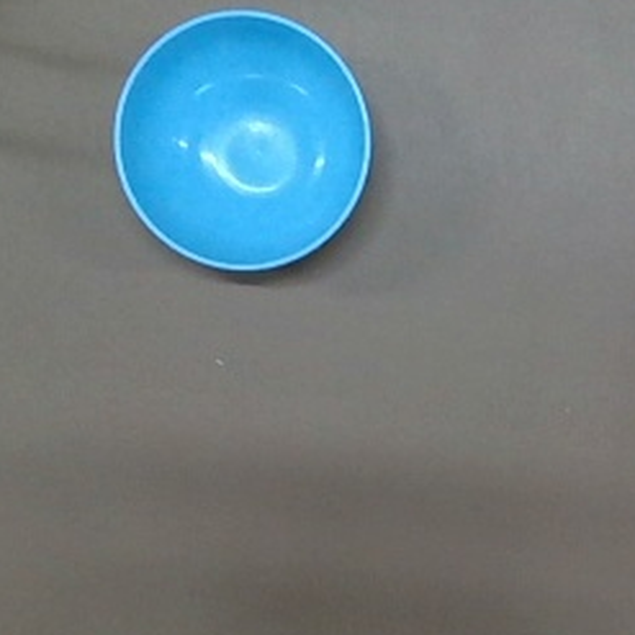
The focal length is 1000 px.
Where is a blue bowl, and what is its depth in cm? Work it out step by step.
Pixel: (245, 134)
Opposite edges: (242, 11), (242, 271)
Size in pixels = 271 − 11 = 260 px
Physical size ≈ 13.8 cm
Distance = focal length × physical size ÷ size in pixels = 1000 × 13.8 ÷ 260 = 53.1 cm
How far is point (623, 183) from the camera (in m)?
0.580
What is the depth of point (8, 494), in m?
0.594
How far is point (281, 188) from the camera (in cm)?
56.7
